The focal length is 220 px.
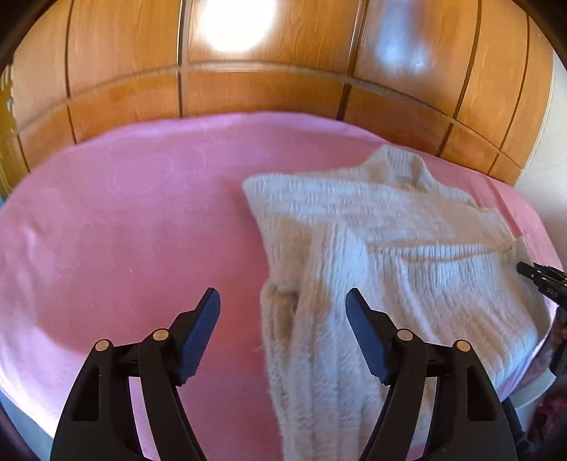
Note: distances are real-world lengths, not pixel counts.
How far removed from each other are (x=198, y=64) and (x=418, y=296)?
560mm

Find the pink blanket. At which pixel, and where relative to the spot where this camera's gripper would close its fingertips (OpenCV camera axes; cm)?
[124, 231], offset (-16.8, -4.1, 5.6)

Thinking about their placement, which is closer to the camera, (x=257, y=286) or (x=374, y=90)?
(x=257, y=286)

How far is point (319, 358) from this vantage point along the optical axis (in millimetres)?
111

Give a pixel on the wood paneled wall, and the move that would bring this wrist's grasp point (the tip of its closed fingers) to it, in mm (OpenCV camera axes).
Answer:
(283,88), offset (-1, -374, 290)

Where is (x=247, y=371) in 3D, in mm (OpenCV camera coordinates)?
(-24, 89, 124)

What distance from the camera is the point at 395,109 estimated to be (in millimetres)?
462

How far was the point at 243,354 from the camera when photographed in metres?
0.13

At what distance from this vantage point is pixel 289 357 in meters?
0.12

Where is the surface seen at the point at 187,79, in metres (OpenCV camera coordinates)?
(-0.220, -0.357, 0.367)

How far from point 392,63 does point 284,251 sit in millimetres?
549

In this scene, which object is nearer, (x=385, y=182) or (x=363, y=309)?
(x=363, y=309)

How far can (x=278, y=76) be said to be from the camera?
39.5cm

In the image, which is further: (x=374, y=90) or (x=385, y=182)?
(x=374, y=90)

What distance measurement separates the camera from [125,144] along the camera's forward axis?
0.32 metres

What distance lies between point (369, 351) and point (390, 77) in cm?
59.5

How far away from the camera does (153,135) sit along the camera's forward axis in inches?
13.62

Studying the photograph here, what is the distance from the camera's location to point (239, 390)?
114 millimetres

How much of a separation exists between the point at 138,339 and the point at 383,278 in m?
0.20
